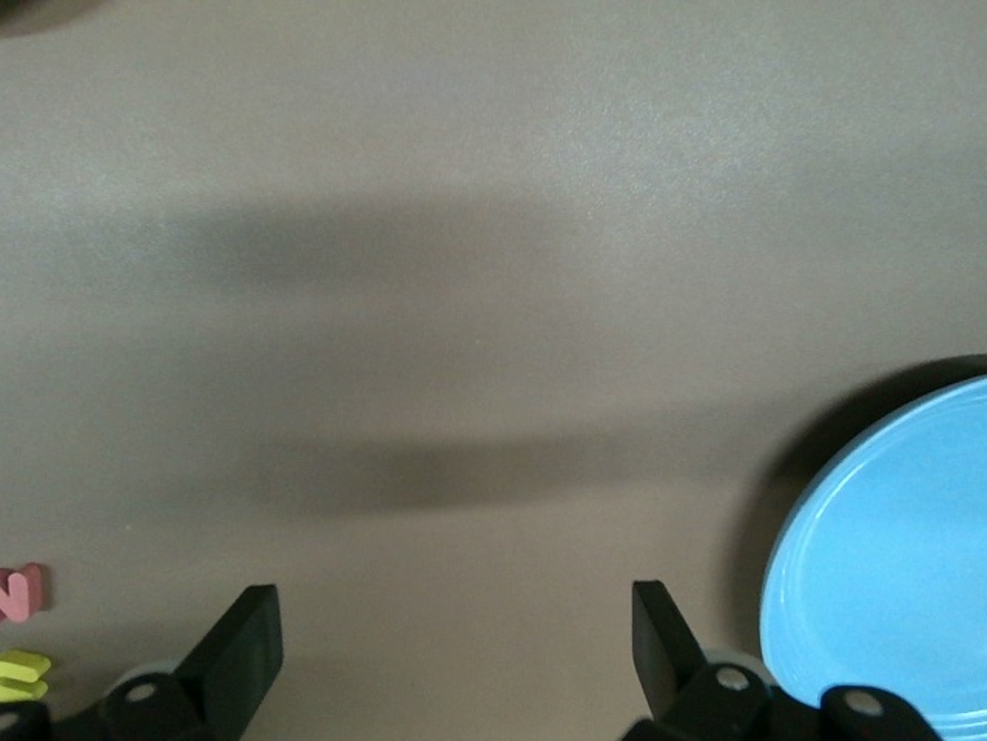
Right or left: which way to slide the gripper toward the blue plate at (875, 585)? Right
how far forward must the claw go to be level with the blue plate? 8.8 centimeters
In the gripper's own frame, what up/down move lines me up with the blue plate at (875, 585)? 4.4 centimeters down
